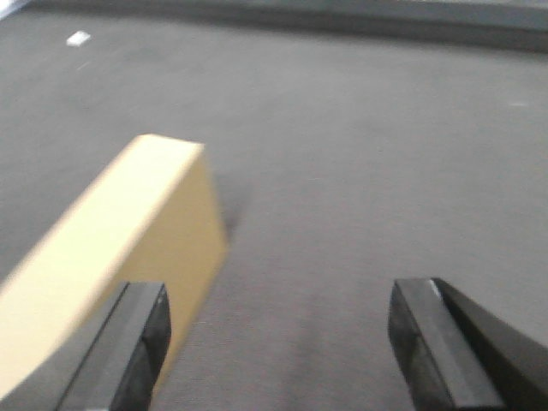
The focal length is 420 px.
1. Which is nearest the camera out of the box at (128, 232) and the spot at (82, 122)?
the box at (128, 232)
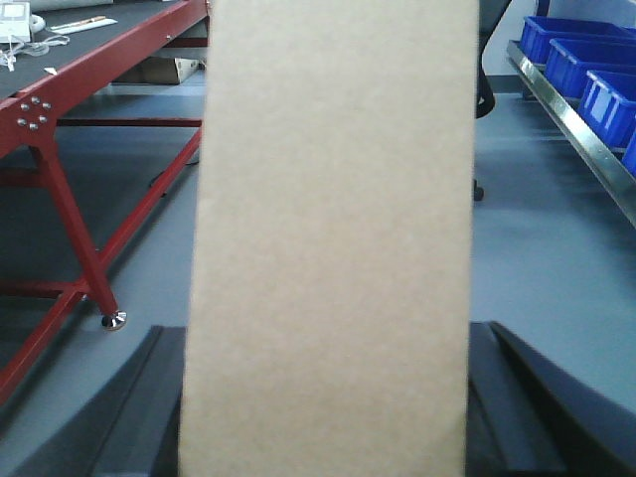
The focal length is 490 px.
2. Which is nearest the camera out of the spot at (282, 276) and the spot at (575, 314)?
the spot at (282, 276)
